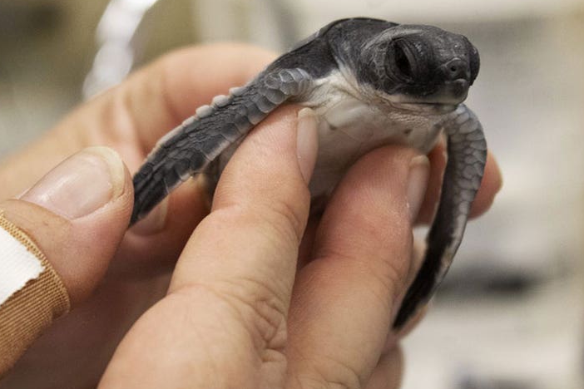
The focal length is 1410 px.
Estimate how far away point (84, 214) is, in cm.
21.3
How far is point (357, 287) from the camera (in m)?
0.223
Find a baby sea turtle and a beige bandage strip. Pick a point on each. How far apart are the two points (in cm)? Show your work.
Baby sea turtle: pixel (352, 120), depth: about 23.3 cm
Beige bandage strip: pixel (8, 313), depth: about 20.1 cm
Offset in the image plane: about 5.9 cm
Depth offset = 23.3 - 20.1 = 3.2 cm
Total distance = sqrt(offset in the image plane^2 + depth offset^2) = sqrt(5.9^2 + 3.2^2) = 6.7 cm
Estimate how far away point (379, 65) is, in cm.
22.2
